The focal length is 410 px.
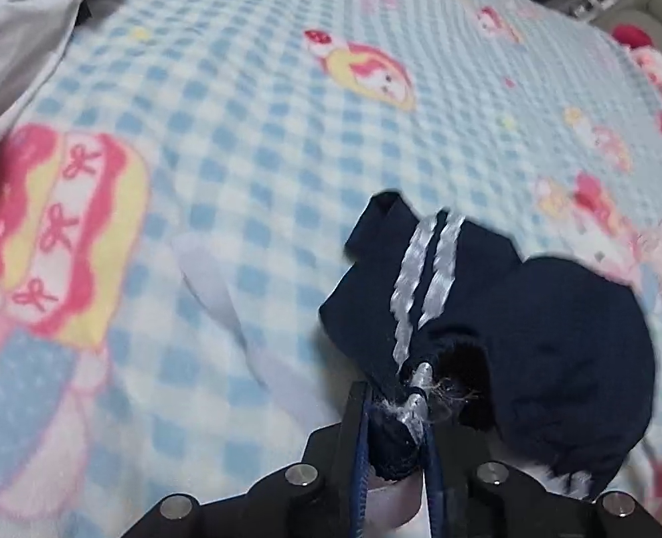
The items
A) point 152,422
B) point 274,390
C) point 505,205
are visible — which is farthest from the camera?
point 505,205

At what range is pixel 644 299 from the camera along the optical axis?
0.357m

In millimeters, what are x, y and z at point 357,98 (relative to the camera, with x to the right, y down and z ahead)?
(19, -142, 324)

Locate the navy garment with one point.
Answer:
[535, 339]

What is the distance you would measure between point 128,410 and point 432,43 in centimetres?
54.7

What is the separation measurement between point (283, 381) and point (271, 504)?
0.108 metres

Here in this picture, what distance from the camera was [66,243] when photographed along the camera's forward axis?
0.519 feet

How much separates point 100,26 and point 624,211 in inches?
25.48

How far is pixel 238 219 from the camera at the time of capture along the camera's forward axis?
21.2 centimetres

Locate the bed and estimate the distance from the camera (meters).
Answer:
(267, 126), 0.260 meters

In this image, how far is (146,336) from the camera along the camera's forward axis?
0.156 metres

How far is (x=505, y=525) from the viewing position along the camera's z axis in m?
0.057

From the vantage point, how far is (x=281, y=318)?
0.191 m

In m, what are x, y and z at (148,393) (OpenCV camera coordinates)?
(-0.074, 0.048, 0.147)

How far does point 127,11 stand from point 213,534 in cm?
38.4

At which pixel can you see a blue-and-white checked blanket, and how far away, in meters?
(241,178), 0.227 meters

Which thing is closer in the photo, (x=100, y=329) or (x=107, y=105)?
(x=100, y=329)

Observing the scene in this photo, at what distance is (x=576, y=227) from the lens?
378 mm

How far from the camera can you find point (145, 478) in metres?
0.129

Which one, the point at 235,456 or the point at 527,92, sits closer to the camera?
the point at 235,456
